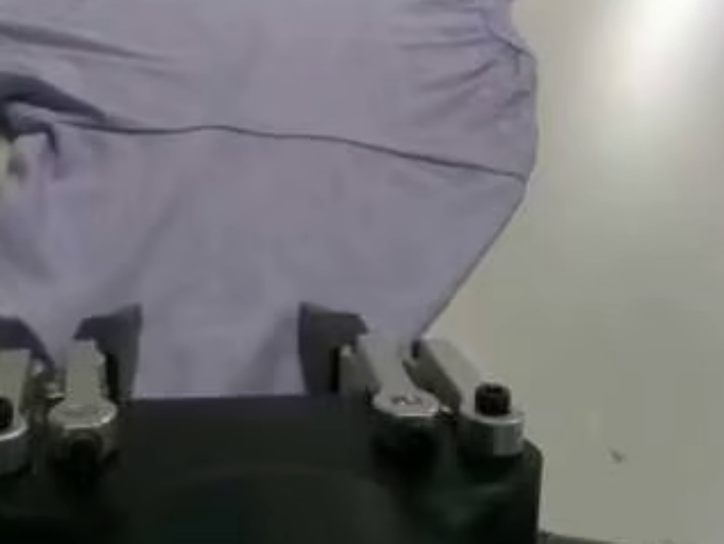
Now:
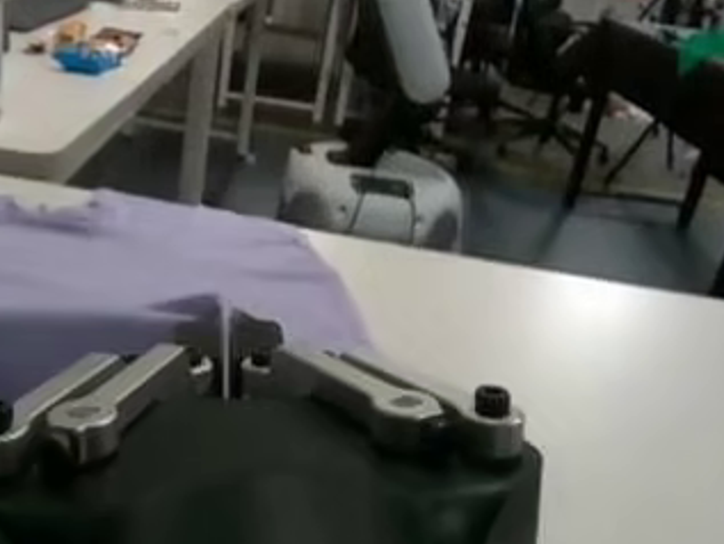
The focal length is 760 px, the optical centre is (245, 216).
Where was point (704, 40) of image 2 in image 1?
out of view
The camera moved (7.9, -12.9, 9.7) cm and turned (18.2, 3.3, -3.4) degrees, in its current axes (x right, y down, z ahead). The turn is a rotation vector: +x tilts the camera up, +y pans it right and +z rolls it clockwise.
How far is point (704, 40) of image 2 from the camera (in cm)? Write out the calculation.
Match in image 1: out of view, so can't triangulate
Depth ≈ 226.2 cm
